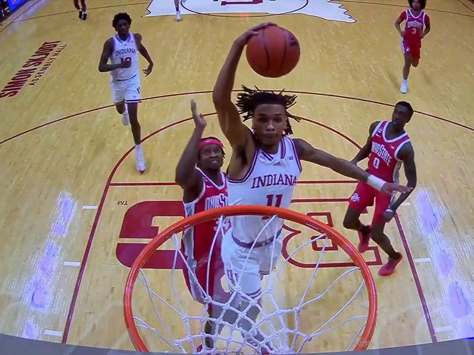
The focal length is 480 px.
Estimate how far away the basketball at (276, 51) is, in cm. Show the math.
Edges: (245, 51), (300, 51)
Physical size ≈ 30.5 cm
Size in the image = 300 − 245 = 55 px
Distance = focal length × physical size ÷ size in the image = 480 × 30.5 ÷ 55 = 266.2 cm
